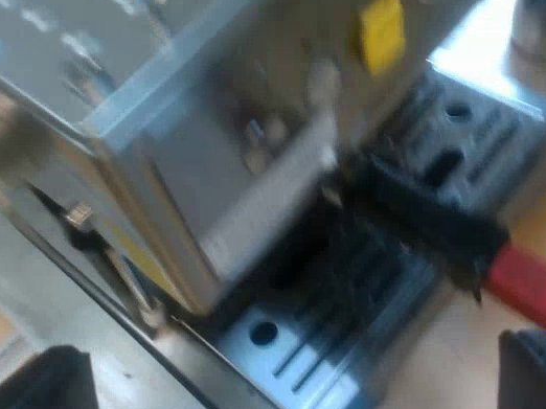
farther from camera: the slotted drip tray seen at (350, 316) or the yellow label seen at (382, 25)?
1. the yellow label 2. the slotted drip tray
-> 2
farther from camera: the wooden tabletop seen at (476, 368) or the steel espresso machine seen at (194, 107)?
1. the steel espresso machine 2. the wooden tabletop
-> 2
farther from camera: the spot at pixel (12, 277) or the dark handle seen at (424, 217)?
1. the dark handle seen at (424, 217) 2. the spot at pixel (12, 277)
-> 2
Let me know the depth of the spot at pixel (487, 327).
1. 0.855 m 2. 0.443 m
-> 2
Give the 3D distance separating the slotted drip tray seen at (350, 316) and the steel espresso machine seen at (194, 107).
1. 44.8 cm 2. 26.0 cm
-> 2
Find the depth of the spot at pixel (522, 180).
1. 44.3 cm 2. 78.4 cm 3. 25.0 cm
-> 1
